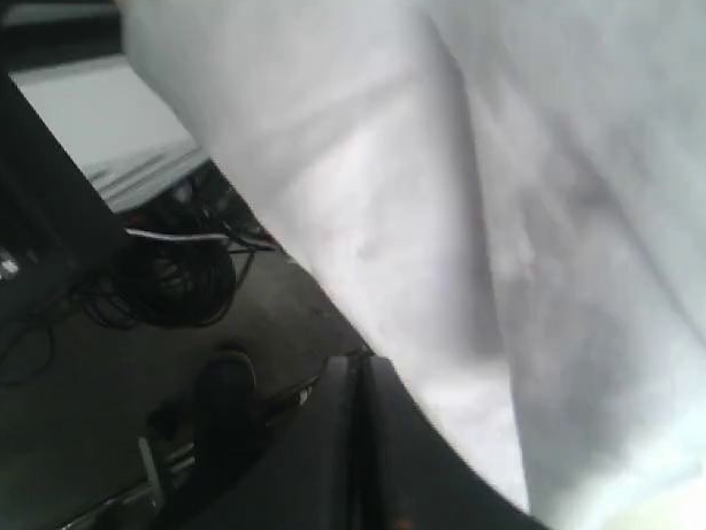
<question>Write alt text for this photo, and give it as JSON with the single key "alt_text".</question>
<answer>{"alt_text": "Blurry close view of creased white material above a dark floor with tangled black cables"}</answer>
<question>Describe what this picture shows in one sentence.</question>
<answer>A large, creased white sheet of material hangs over the right side of the view, with a dark floor, coiled black cables and other dark objects below it on the left.</answer>
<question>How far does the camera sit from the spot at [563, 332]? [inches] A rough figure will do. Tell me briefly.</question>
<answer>Estimated at 6 in.</answer>
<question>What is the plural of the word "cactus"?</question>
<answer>The plural of "cactus" is "cacti", though "cactuses" is also accepted.</answer>
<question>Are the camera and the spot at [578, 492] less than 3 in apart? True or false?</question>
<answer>False</answer>
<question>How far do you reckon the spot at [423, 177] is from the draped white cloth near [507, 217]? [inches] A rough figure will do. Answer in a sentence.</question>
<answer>They're about 1 in apart.</answer>
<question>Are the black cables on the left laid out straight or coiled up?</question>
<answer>Coiled up in loops</answer>
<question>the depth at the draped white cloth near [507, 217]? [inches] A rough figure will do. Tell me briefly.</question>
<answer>Somewhere near 6 in.</answer>
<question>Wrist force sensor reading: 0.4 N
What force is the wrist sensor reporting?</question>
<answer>0.4 N</answer>
